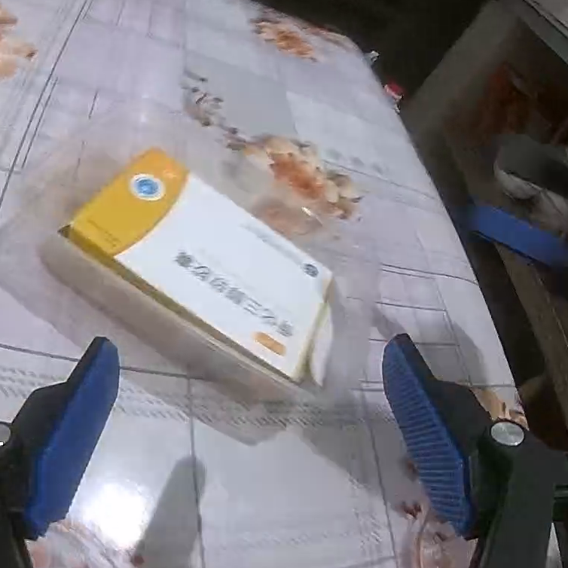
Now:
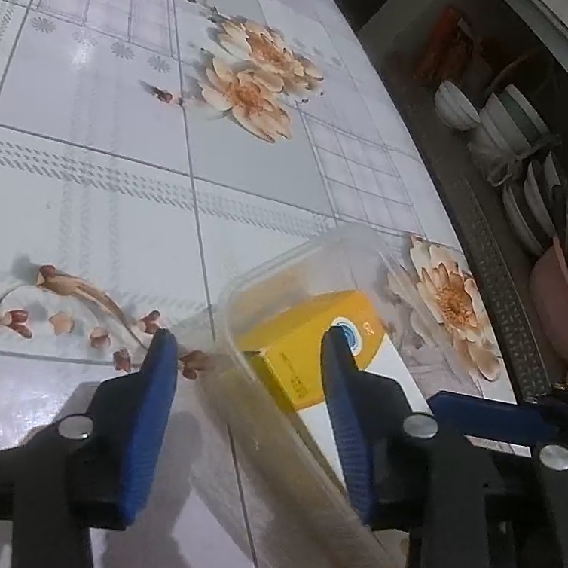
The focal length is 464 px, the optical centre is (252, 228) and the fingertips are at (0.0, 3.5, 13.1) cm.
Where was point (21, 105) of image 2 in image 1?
out of view
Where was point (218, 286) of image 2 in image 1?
[213, 510]
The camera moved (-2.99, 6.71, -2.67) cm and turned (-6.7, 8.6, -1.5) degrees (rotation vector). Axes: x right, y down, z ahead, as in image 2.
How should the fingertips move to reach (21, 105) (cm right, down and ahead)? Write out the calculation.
In image 1: out of view, so can't triangulate
Depth by eye ~ 18.3 cm
Right of the camera ~ -10.3 cm
Down from the camera ~ -5.5 cm
From the fingertips = (right, down, depth) - fingertips = (-10.3, -5.5, 18.3) - (0.0, 3.5, 13.1) = (-10.3, -9.0, 5.2) cm
Between the fingers? no
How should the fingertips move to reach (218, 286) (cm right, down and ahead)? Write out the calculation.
In image 1: (213, 510)
Lens distortion: too large to triangulate
Depth by eye ~ 19.7 cm
Right of the camera = (x - centre x) * depth / focal length = (218 - 252) * 19.7 / 464 = -1.4 cm
Down from the camera = (y - centre y) * depth / focal length = (286 - 228) * 19.7 / 464 = 2.5 cm
From the fingertips = (right, down, depth) - fingertips = (-1.4, 2.5, 19.7) - (0.0, 3.5, 13.1) = (-1.4, -1.0, 6.6) cm
Between the fingers? no
